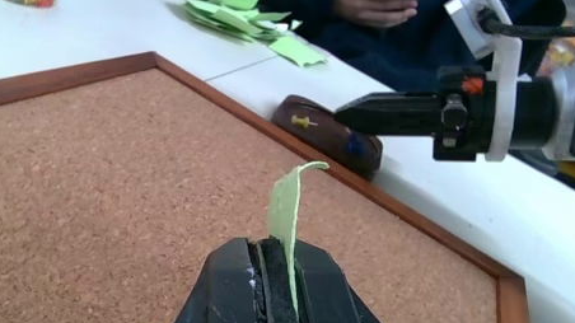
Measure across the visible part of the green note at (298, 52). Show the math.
Physical span ≈ 5.5 cm
Opposite edges: (277, 40), (317, 63)
Span in pixels = √((317 − 277)² + (63 − 40)²) = 46 px
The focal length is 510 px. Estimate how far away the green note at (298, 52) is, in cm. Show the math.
Distance from the camera = focal length × physical span ÷ span in pixels = 510 × 5.5 ÷ 46 = 61.0 cm
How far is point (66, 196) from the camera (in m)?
0.208
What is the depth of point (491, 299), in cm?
28.2
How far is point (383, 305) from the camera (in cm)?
23.2
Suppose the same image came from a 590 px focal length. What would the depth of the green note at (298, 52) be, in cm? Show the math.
Distance from the camera = focal length × physical span ÷ span in pixels = 590 × 5.5 ÷ 46 = 70.5 cm
